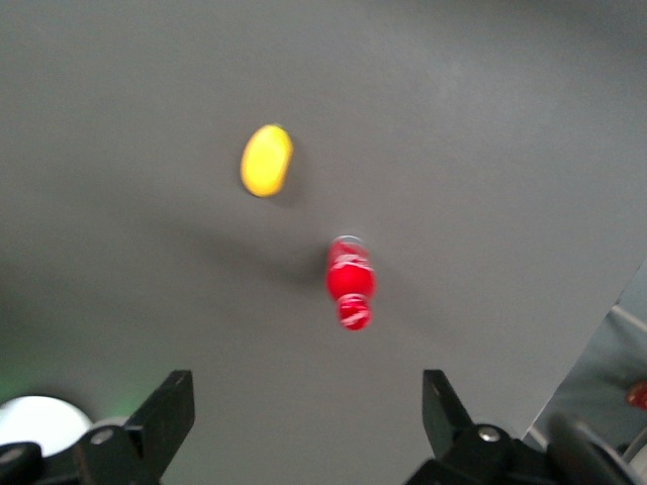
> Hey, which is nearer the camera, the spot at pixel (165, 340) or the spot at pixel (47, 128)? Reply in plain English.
In the depth comparison of the spot at pixel (165, 340) and the spot at pixel (47, 128), the closer one is the spot at pixel (47, 128).
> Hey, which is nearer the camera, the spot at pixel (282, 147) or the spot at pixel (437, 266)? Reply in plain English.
In the depth comparison of the spot at pixel (282, 147) and the spot at pixel (437, 266), the closer one is the spot at pixel (282, 147).
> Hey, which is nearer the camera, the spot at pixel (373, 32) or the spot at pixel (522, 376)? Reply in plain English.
In the depth comparison of the spot at pixel (373, 32) and the spot at pixel (522, 376), the closer one is the spot at pixel (373, 32).
